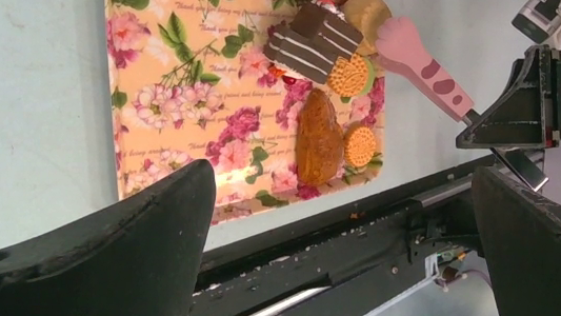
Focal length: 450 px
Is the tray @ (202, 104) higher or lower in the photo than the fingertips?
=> higher
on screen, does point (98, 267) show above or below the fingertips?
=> below
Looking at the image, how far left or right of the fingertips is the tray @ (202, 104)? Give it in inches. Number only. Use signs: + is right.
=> -5
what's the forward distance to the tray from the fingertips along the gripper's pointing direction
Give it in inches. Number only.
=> 7
